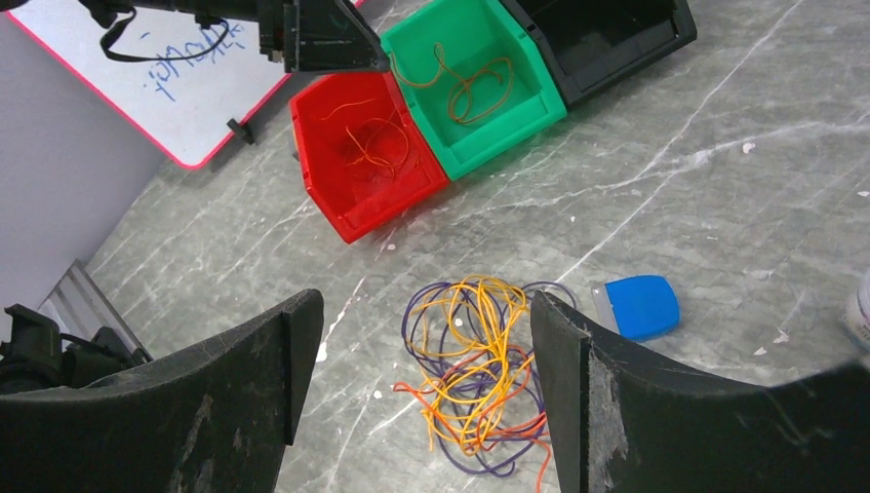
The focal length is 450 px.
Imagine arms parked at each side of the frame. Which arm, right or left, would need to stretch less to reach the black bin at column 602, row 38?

right

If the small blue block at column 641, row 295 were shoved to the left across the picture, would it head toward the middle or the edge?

the middle

